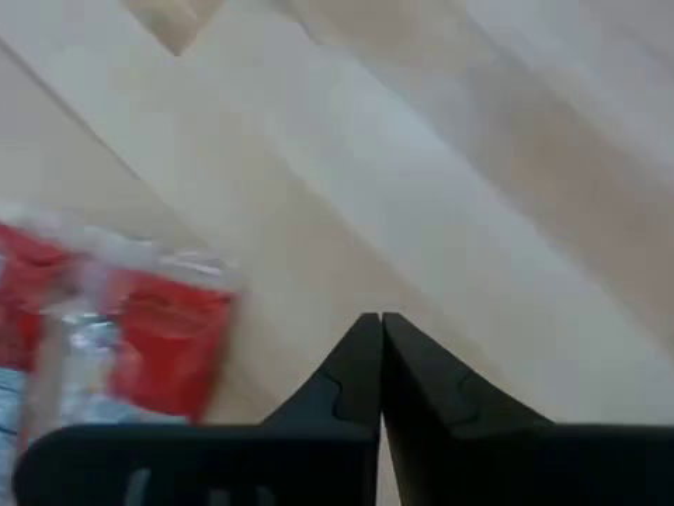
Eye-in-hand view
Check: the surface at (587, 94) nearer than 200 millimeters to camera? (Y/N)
Y
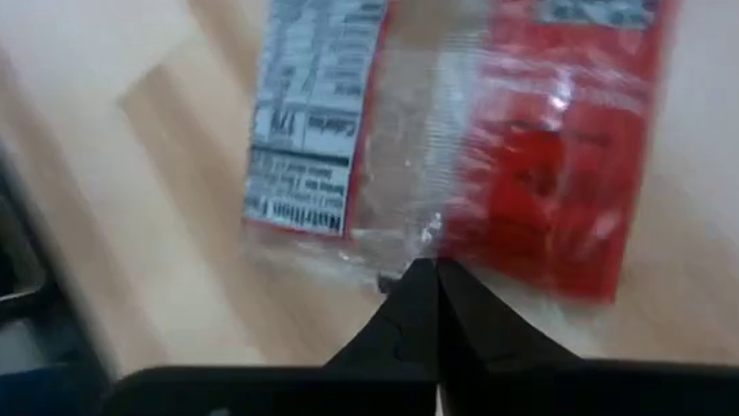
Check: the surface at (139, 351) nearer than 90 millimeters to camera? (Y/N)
N
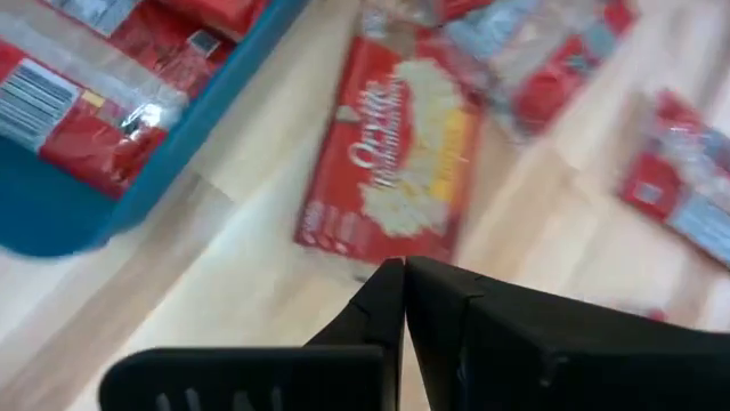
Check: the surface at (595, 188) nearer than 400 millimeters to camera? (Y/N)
Y
